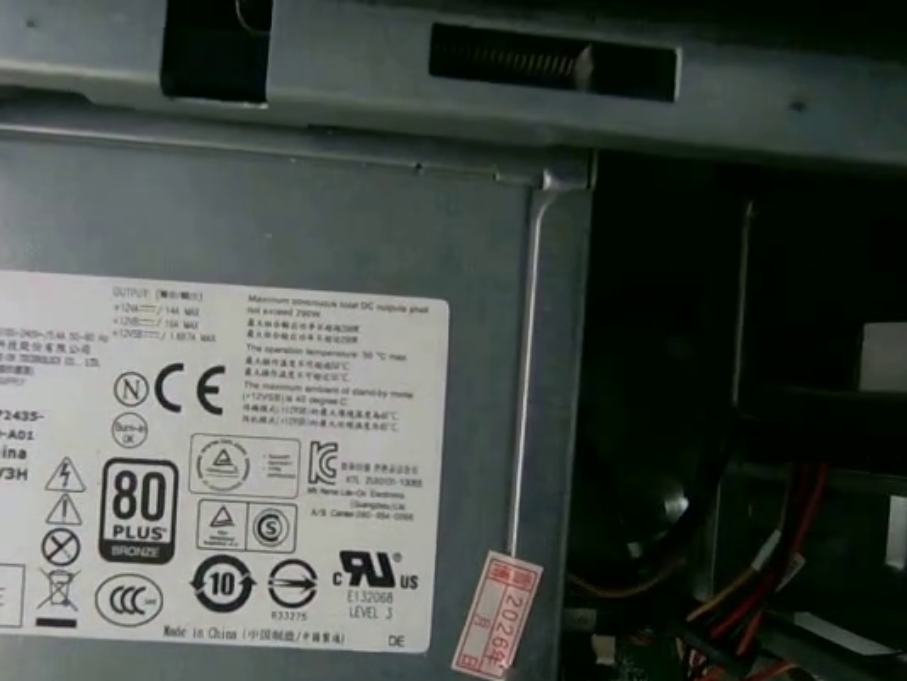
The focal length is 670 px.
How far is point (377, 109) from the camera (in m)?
0.067
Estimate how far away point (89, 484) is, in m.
0.079
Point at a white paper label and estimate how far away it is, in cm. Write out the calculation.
Pixel: (80, 457)
Endpoints: (122, 638), (144, 280)
Size in the image = sqrt((144 - 122)^2 + (638 - 280)^2) = 359 px
True size: about 4.2 cm
Depth = focal length * true size / size in the image = 670 * 4.2 / 359 = 7.8 cm
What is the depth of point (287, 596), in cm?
8.0
